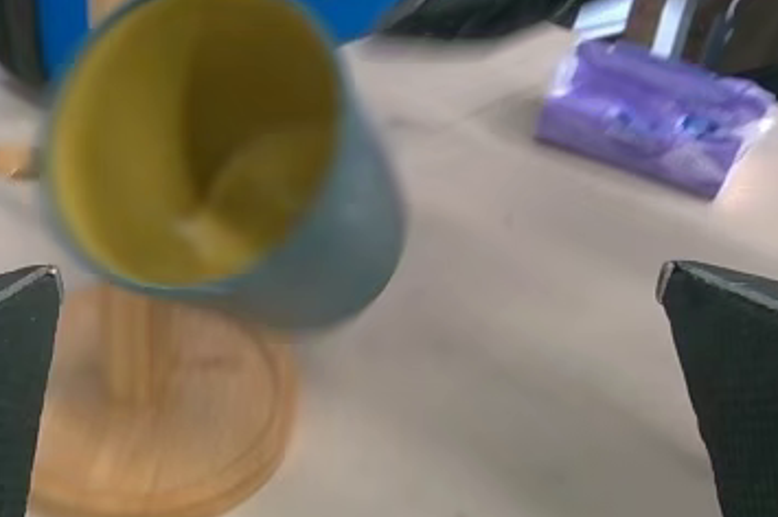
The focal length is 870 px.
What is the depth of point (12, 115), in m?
0.529
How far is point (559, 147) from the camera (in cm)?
55.7
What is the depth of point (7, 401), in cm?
8.5
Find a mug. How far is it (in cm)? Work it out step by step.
Location: (220, 174)
Endpoints: (89, 35), (367, 306)
Size in the image = sqrt((367 - 89)^2 + (306 - 35)^2) = 388 px
Real size: about 11.4 cm
Depth = focal length * real size / size in the image = 870 * 11.4 / 388 = 25.6 cm
